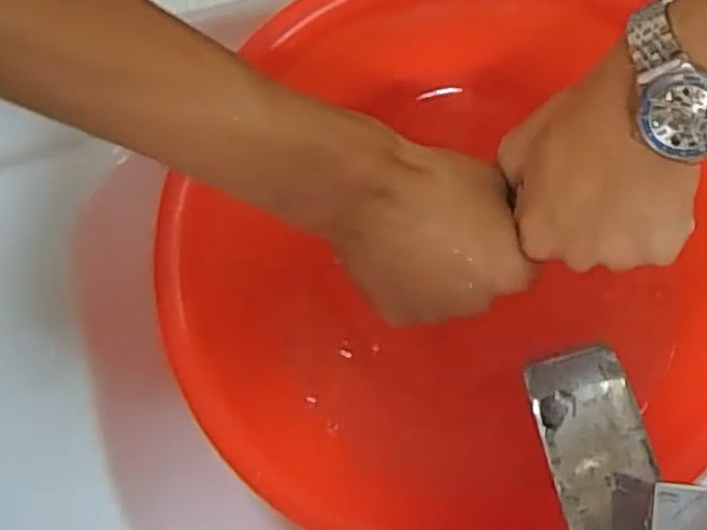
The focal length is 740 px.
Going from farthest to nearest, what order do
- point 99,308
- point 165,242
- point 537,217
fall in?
point 99,308
point 165,242
point 537,217

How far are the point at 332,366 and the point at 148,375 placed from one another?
0.119 m

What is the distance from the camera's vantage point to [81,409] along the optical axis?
488mm

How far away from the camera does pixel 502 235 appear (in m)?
0.359

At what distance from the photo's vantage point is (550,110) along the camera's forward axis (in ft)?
1.138

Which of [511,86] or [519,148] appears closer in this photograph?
[519,148]

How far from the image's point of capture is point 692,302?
407 millimetres

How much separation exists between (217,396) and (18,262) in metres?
0.170

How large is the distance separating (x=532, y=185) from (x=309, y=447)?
20.0 cm

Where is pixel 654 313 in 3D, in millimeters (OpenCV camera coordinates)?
(182, 29, 422)

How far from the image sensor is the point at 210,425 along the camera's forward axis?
0.418 m

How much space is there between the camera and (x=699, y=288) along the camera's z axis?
0.405 meters

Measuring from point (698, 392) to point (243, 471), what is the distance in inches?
10.24

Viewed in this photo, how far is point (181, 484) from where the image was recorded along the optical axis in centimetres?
47.9

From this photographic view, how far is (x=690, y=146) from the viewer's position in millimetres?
300

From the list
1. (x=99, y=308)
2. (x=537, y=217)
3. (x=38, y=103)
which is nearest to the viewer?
(x=38, y=103)

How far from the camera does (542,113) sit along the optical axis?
0.350 meters

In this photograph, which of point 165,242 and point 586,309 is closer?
point 165,242

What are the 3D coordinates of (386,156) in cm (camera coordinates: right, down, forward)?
(1.7, -5.1, 34.5)

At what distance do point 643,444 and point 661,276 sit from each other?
0.161 metres

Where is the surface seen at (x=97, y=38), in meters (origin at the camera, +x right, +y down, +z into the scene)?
(-0.088, -0.081, 0.282)

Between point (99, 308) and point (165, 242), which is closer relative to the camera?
point (165, 242)

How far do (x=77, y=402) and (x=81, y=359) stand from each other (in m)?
0.026
